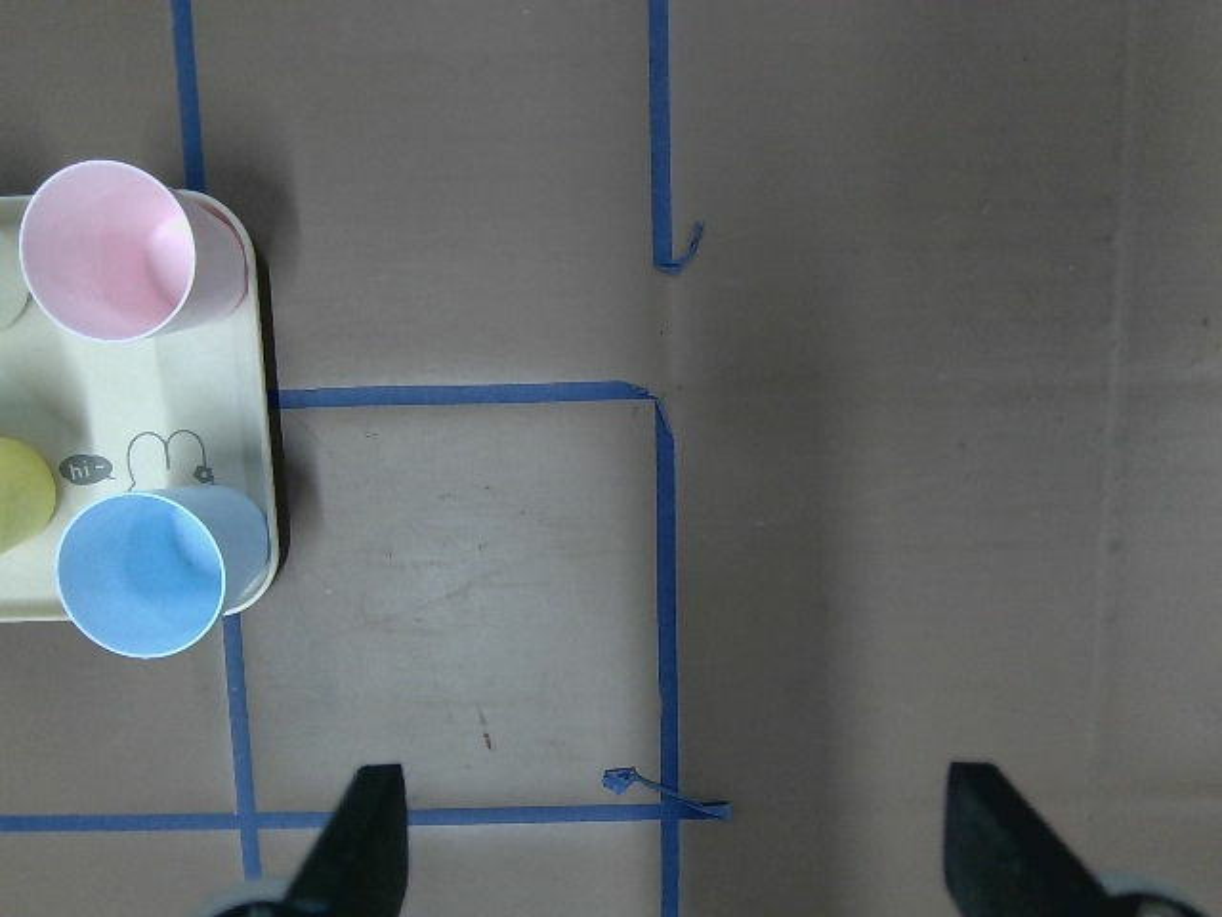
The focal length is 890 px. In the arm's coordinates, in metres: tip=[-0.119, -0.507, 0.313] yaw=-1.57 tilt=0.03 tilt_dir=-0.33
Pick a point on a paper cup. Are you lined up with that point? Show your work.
Paper cup: at (125, 258)
Spot straight below the gripper: (638, 515)
Offset right in the picture ~ -0.258 m
Offset up in the picture ~ 0.139 m
Picture right, in the arm's axes = (cos(yaw), sin(yaw)) = (cos(-1.57), sin(-1.57)) = (0.001, -1.000)
Picture up, in the arm's axes = (-sin(yaw), cos(yaw)) = (1.000, 0.001)
Move = offset right * picture right + offset up * picture up = -0.258 * (0.001, -1.000) + 0.139 * (1.000, 0.001) = (0.139, 0.258) m
Target = tip + move = (-0.119, -0.507) + (0.139, 0.258) = (0.020, -0.249) m
Distance to move = sqrt(0.139**2 + 0.258**2) = 0.293 m
Lined up (within 0.02 m)? 0.293 >= 0.02, so no
